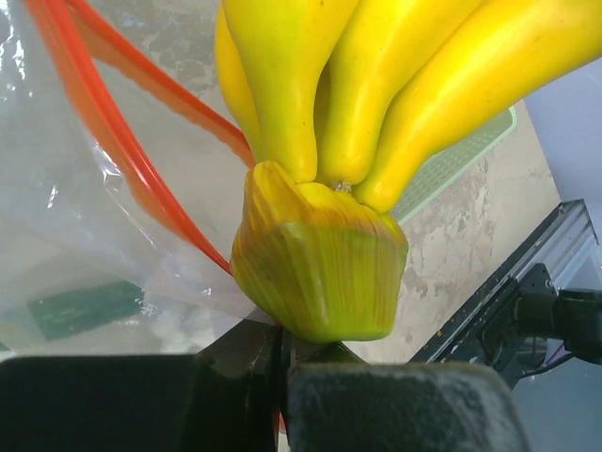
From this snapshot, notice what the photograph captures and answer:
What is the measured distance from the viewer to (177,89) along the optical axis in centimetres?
34.4

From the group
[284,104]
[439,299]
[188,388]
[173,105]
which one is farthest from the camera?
[439,299]

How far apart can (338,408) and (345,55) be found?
79mm

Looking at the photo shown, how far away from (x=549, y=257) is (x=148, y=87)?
2.170 feet

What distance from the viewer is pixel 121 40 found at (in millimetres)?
323

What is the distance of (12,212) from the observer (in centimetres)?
28.6

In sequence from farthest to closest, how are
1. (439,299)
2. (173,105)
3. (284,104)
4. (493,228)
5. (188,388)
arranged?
(493,228) → (439,299) → (173,105) → (284,104) → (188,388)

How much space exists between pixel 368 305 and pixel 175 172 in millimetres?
288

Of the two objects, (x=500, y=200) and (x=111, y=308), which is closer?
(x=111, y=308)

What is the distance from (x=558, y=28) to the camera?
0.08m

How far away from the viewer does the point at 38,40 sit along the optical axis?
0.30 meters

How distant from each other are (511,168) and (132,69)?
0.57 m

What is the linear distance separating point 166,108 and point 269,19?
0.973 feet

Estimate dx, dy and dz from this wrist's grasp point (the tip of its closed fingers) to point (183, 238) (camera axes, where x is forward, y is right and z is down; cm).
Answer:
(17.6, -10.0, -1.6)

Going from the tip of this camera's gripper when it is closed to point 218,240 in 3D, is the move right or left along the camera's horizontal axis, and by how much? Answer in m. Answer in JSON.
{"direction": "left", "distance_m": 0.075}

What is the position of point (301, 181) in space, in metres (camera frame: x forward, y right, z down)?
(0.093, -0.001, -0.012)

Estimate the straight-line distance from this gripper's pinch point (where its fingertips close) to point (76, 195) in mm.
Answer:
241

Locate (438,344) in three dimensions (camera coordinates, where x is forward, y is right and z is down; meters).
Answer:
(0.482, 0.176, 0.152)

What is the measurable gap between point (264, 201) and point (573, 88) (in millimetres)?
731

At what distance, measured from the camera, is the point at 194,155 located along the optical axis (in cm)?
34.6

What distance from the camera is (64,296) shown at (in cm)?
29.3

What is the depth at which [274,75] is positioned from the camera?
0.08m

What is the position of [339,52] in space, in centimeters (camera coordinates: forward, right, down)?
(8.6, 0.8, -4.2)

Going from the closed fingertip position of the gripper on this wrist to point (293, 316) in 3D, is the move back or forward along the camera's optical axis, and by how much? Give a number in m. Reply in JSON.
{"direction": "back", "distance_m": 0.059}

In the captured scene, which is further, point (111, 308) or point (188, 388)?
point (111, 308)

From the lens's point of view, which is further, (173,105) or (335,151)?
(173,105)

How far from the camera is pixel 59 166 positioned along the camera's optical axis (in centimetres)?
29.9
